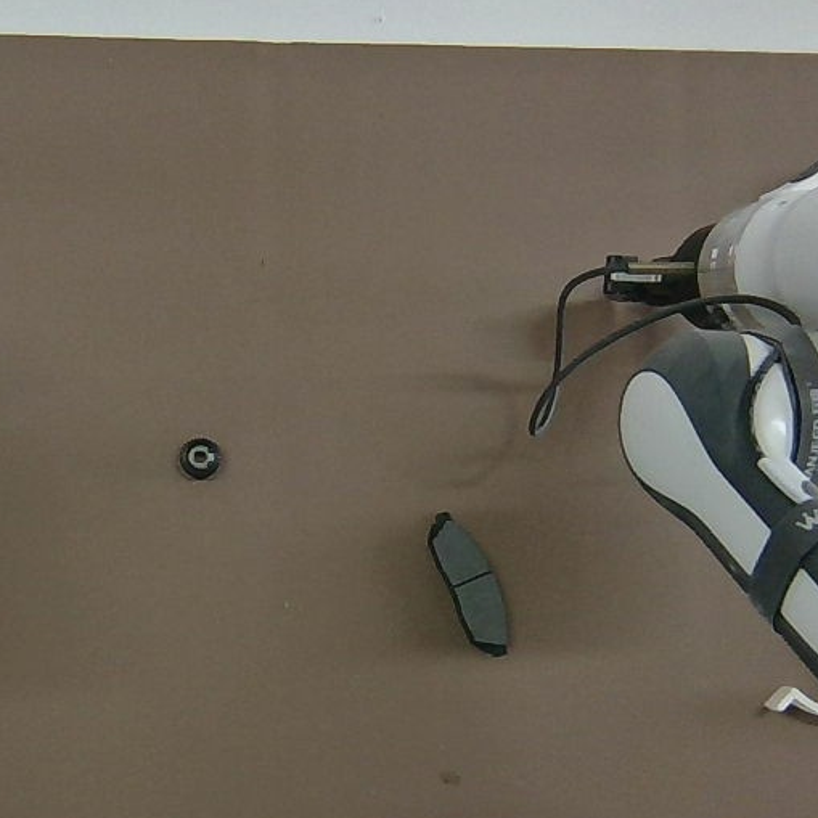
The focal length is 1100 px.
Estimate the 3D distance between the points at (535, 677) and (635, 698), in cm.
8.0
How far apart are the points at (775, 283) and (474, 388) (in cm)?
29.3
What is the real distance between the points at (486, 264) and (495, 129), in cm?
12.0
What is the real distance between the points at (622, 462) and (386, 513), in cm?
19.5
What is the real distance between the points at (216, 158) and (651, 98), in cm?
37.0
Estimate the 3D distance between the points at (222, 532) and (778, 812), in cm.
48.1
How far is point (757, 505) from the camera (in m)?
0.532
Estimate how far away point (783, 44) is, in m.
0.937
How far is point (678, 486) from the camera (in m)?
0.587
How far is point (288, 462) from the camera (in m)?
0.886
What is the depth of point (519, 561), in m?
0.872
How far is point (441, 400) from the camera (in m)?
0.889
